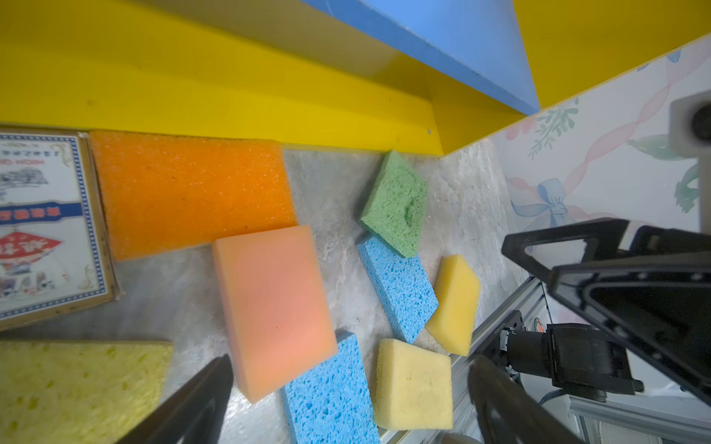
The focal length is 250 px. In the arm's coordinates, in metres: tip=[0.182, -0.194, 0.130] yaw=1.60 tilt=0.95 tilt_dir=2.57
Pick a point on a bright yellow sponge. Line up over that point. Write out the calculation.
Bright yellow sponge: at (457, 287)
Where the gripper would land: (260, 342)
Offset right in the picture: about 0.272 m
Offset up in the picture: about 0.041 m
Picture right, in the arm's axes = (cos(yaw), sin(yaw)) = (cos(1.60), sin(1.60)) = (-0.029, 1.000)
Picture up, in the arm's axes = (-sin(yaw), cos(yaw)) = (-1.000, -0.029)
Move = offset right * picture right + offset up * picture up = 0.272 * (-0.029, 1.000) + 0.041 * (-1.000, -0.029) = (-0.049, 0.271) m
Target = tip + move = (0.182, -0.194) + (-0.049, 0.271) = (0.133, 0.077) m
Length of the move = sqrt((-0.049)^2 + 0.271^2) = 0.275 m
Lined up before the move (within 0.02 m)? 0.275 >= 0.02, so no
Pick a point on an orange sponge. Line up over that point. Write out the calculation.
Orange sponge: at (189, 191)
Where the gripper would land: (260, 342)
Offset right in the picture: about -0.052 m
Offset up in the picture: about 0.089 m
Picture right, in the arm's axes = (cos(yaw), sin(yaw)) = (cos(1.60), sin(1.60)) = (-0.029, 1.000)
Picture up, in the arm's axes = (-sin(yaw), cos(yaw)) = (-1.000, -0.029)
Move = offset right * picture right + offset up * picture up = -0.052 * (-0.029, 1.000) + 0.089 * (-1.000, -0.029) = (-0.087, -0.055) m
Target = tip + move = (0.182, -0.194) + (-0.087, -0.055) = (0.095, -0.249) m
Length of the move = sqrt((-0.087)^2 + (-0.055)^2) = 0.103 m
Lined up before the move (within 0.02 m)? 0.103 >= 0.02, so no
